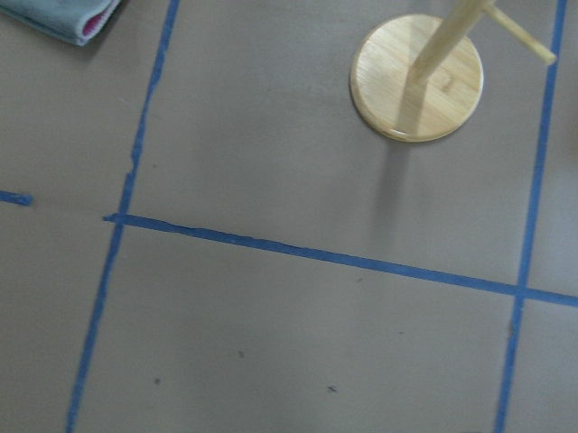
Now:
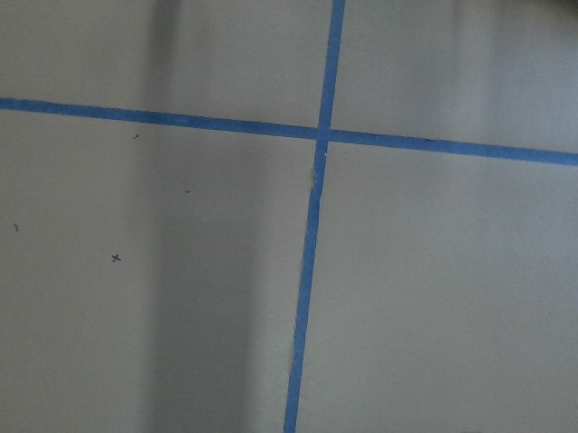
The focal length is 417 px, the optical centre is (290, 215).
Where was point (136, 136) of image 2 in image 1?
[361, 280]
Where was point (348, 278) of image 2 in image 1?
[538, 420]
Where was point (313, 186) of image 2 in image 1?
[511, 336]
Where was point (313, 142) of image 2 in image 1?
[512, 297]
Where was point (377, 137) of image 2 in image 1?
[564, 298]
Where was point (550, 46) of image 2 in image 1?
out of view
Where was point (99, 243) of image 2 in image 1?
[319, 374]
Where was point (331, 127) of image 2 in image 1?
[527, 286]
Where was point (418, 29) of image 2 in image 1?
out of view
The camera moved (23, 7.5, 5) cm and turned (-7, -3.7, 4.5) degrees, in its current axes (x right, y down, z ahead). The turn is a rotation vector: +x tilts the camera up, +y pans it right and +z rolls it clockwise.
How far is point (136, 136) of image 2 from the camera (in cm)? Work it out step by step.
Same point in image 1: (361, 280)
Lens distortion: small
Without the rotation = (361, 280) rotated by (7, 3.7, -4.5) degrees = (391, 222)
Parallax in x = 391 - 136 = 255 px
Pixels from centre = 391 - 290 = 101 px
Depth = (focal length × move right - pixels from centre × move ahead) / parallax = (417 × 23 - 101 × 5) / 255 = (9591 - 505) / 255 = 9086 / 255 = 35.6 cm
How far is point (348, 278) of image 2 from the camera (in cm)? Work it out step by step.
Same point in image 1: (538, 420)
Lens distortion: small
Without the rotation = (538, 420) rotated by (7, 3.7, -4.5) degrees = (576, 347)
Parallax in x = 576 - 348 = 228 px
Pixels from centre = 576 - 290 = 286 px
Depth = (focal length × move right - pixels from centre × move ahead) / parallax = (417 × 23 - 286 × 5) / 228 = (9591 - 1430) / 228 = 8161 / 228 = 35.8 cm
